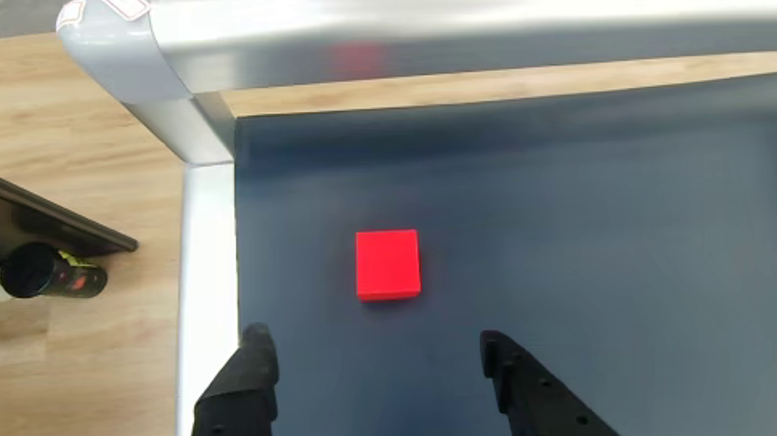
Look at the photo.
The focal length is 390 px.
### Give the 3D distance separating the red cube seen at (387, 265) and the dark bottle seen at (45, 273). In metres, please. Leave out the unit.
0.908

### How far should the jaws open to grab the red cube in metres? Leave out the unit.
0.032

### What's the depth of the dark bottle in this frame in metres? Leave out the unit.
0.763

